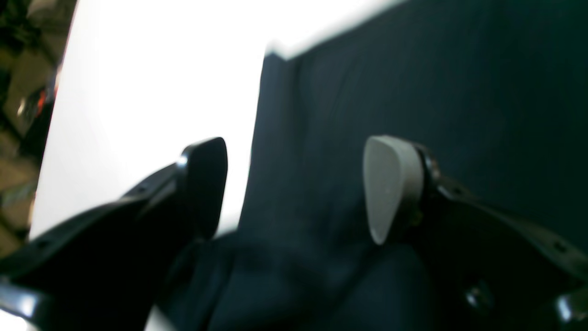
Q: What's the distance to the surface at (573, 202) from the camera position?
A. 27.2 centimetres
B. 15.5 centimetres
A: B.
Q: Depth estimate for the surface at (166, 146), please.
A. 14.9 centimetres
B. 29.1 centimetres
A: B.
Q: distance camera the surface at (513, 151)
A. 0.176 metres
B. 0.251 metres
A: A.
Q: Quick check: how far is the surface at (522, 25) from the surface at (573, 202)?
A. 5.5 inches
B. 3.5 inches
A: A.
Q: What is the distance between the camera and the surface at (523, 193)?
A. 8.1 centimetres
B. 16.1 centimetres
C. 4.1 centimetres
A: B.
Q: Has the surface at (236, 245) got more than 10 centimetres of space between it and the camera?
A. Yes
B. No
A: A.
